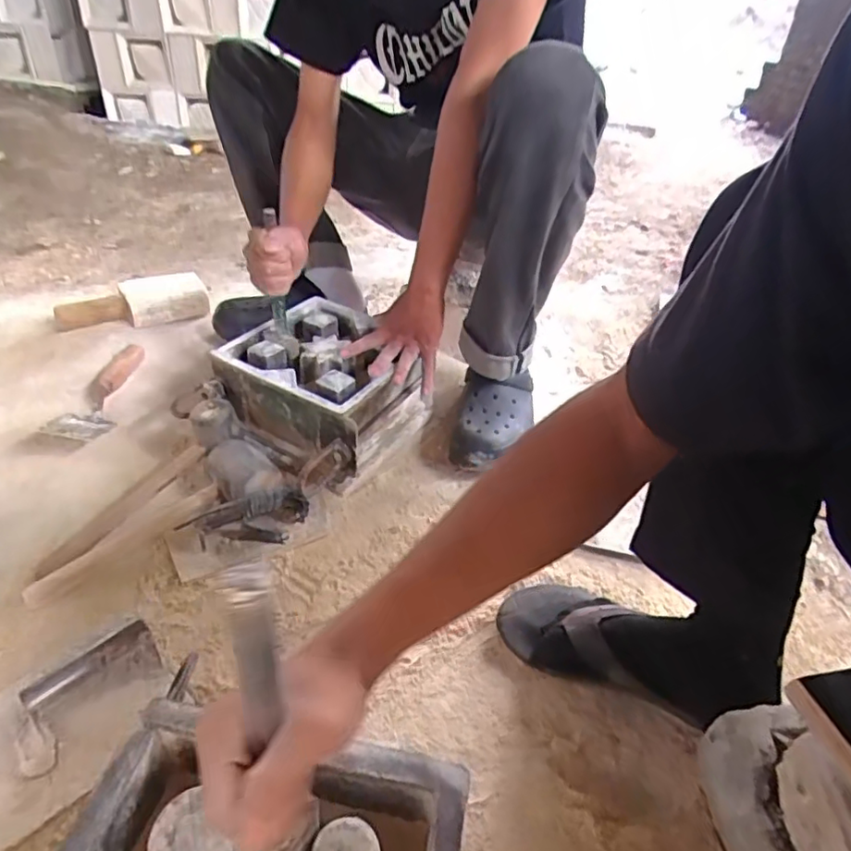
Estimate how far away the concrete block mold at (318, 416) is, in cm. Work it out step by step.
Opposite edges: (215, 348), (370, 480)
Actual size ≈ 30.0 cm
Apparent size = √((370 - 215)² + (480 - 348)²) = 204 px
Focal length ≈ 600 px
Depth = focal length · actual size / apparent size = 600 · 30.0 / 204 = 88.2 cm
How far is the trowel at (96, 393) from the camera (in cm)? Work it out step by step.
Opposite edges: (51, 437), (142, 347)
Actual size ≈ 19.2 cm
Apparent size = √((142 - 51)² + (437 - 347)²) = 128 px
Depth = focal length · actual size / apparent size = 600 · 19.2 / 128 = 90.0 cm
